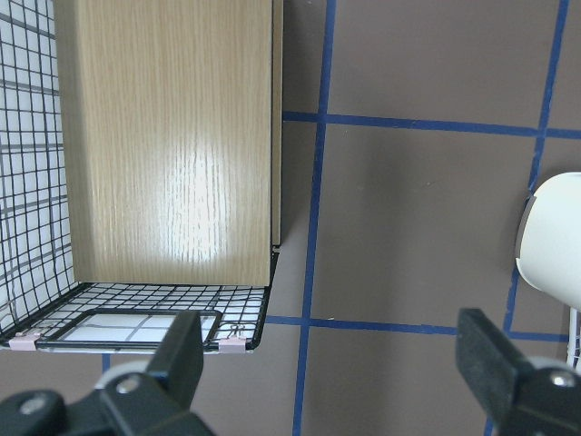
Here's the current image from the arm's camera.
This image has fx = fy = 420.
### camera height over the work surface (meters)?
~0.476 m

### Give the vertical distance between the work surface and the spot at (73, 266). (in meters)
~0.063 m

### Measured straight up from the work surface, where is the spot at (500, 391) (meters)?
~0.367 m

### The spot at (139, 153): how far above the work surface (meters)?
~0.078 m

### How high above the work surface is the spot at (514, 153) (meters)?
~0.000 m

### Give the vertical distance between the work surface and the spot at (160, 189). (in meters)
~0.078 m

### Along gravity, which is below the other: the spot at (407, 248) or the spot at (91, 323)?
The spot at (407, 248)

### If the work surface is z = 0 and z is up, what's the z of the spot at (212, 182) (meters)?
~0.076 m

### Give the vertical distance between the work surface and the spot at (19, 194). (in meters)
~0.093 m

